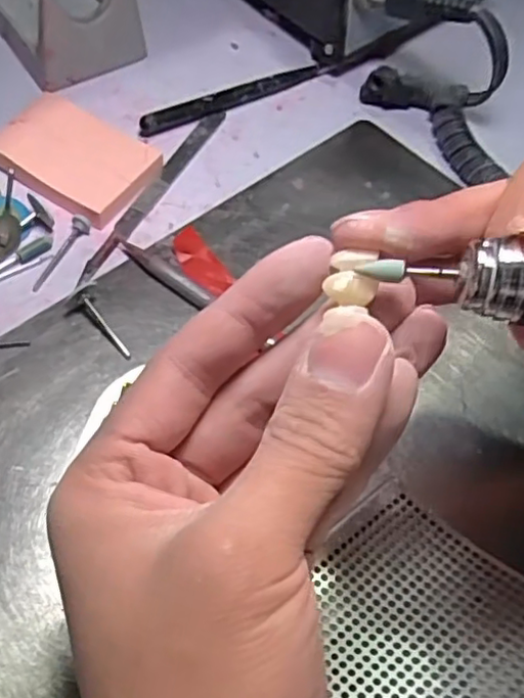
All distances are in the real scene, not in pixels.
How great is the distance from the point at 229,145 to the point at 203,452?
9.25 inches

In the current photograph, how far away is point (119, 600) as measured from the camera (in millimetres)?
125

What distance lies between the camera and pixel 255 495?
0.422 ft

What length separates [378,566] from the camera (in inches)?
9.17

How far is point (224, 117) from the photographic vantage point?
36.7 centimetres

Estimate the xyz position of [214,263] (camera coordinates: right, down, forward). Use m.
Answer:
(-0.024, -0.037, 0.304)

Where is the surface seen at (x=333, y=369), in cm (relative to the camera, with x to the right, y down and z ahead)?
(1.4, 0.6, 14.5)

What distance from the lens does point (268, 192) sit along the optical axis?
1.124 ft

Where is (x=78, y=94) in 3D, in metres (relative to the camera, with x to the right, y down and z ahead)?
(-0.102, -0.135, 0.355)

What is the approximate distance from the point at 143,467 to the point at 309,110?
0.289 m

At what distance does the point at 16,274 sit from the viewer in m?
0.285

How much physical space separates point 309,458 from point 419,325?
0.044 m

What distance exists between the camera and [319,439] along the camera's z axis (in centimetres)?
13.9

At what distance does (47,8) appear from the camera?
0.335m

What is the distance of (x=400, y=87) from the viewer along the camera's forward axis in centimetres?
38.5
